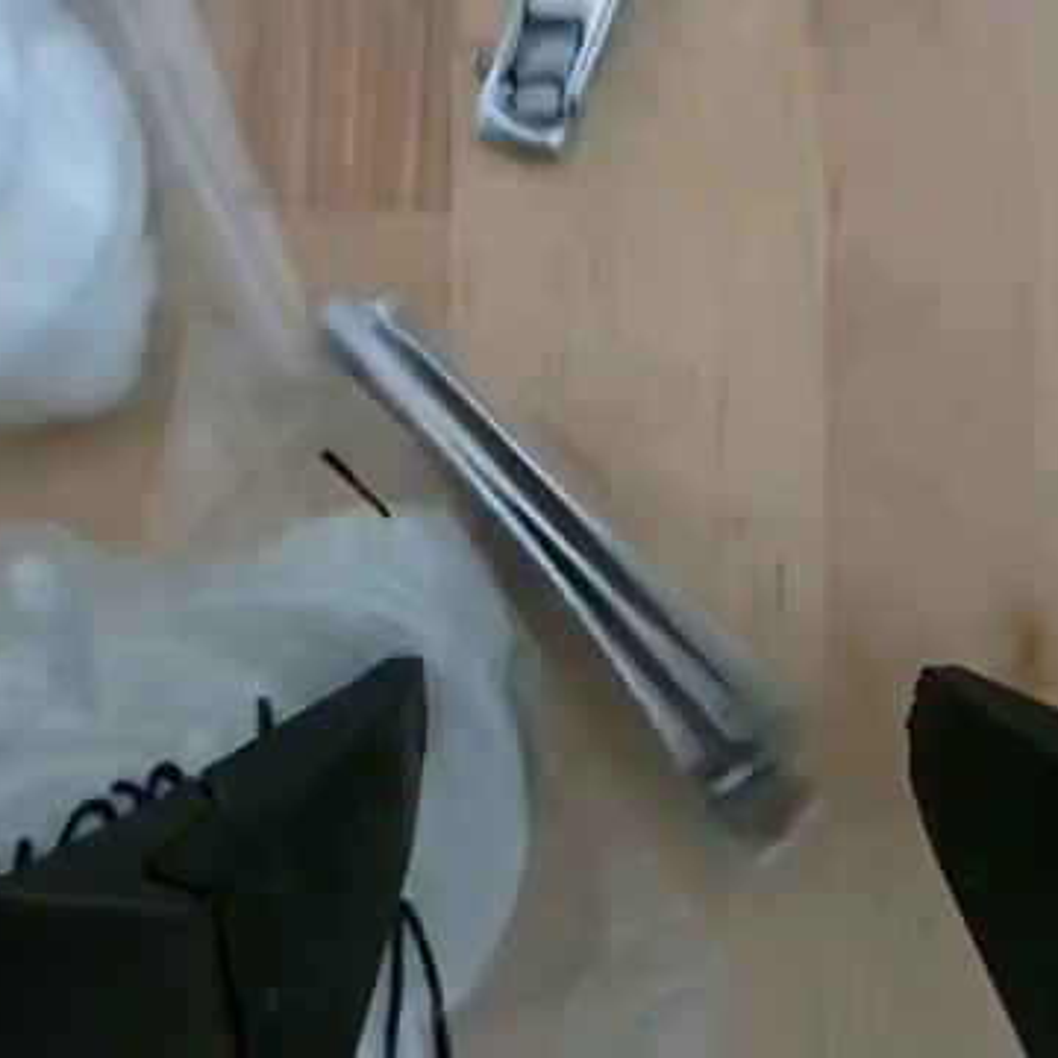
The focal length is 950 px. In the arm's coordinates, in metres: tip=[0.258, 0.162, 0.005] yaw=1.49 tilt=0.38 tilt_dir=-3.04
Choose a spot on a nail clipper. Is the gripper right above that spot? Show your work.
Nail clipper: at (548, 57)
Going straight down, the gripper lands at: (658, 684)
Offset right in the image ~ -0.014 m
Offset up in the image ~ 0.079 m
Image right, in the arm's axes = (cos(yaw), sin(yaw)) = (cos(1.49), sin(1.49)) = (0.081, 0.997)
Image up, in the arm's axes = (-sin(yaw), cos(yaw)) = (-0.997, 0.081)
Move = offset right * image right + offset up * image up = -0.014 * (0.081, 0.997) + 0.079 * (-0.997, 0.081) = (-0.080, -0.008) m
Target = tip + move = (0.258, 0.162) + (-0.080, -0.008) = (0.178, 0.154) m
Length of the move = sqrt((-0.080)**2 + (-0.008)**2) = 0.080 m
Lined up (within 0.02 m)? 0.080 >= 0.02, so no
